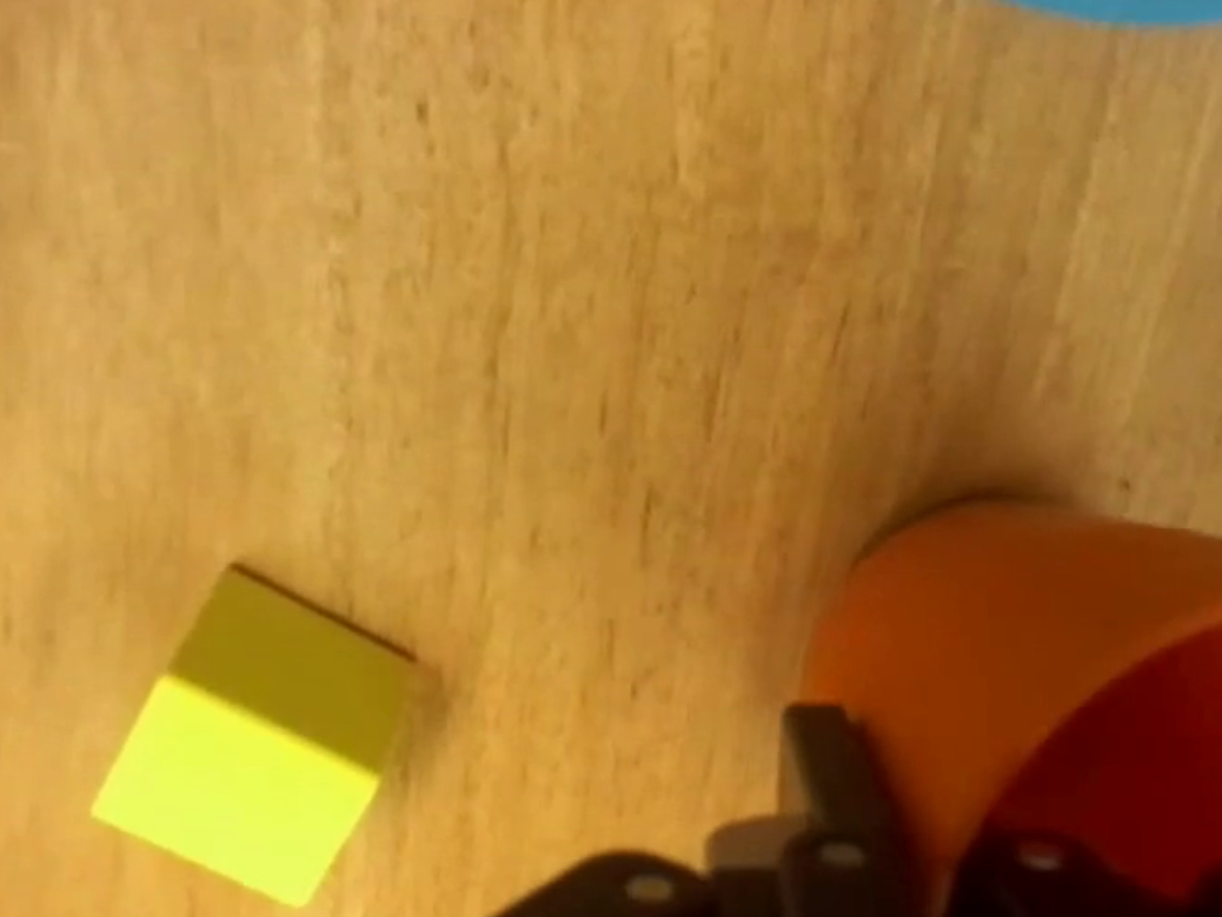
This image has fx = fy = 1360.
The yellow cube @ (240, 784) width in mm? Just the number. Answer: 33
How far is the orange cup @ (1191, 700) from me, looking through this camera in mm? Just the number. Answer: 202
